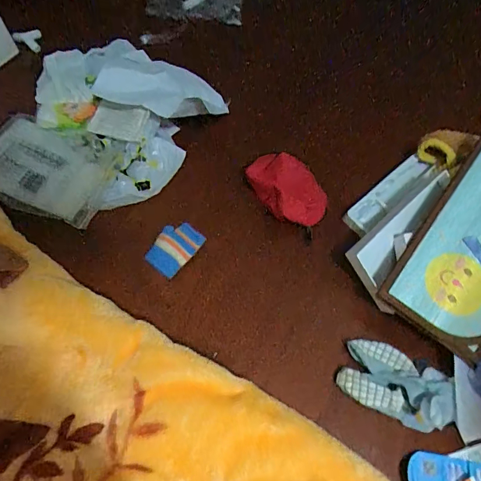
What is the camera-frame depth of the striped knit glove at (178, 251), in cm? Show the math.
Opposite edges: (191, 226), (155, 269)
True size across the line of sight ≈ 8.0 cm
Apparent size = √((191 − 155)² + (269 − 226)²) = 56 px
Focal length ≈ 400 px
Depth = focal length × true size ÷ apparent size = 400 × 8.0 ÷ 56 = 57.1 cm
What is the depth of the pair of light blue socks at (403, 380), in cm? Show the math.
Opposite edges: (341, 366), (453, 422)
True size across the line of sight ≈ 15.7 cm
Apparent size = √((453 − 341)² + (422 − 366)²) = 125 px
Depth = focal length × true size ÷ apparent size = 400 × 15.7 ÷ 125 = 50.2 cm
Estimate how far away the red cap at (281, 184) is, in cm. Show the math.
Opposite edges: (261, 156), (314, 225)
True size across the line of sight ≈ 13.4 cm
Apparent size = √((314 − 261)² + (225 − 156)²) = 87 px
Depth = focal length × true size ÷ apparent size = 400 × 13.4 ÷ 87 = 61.6 cm
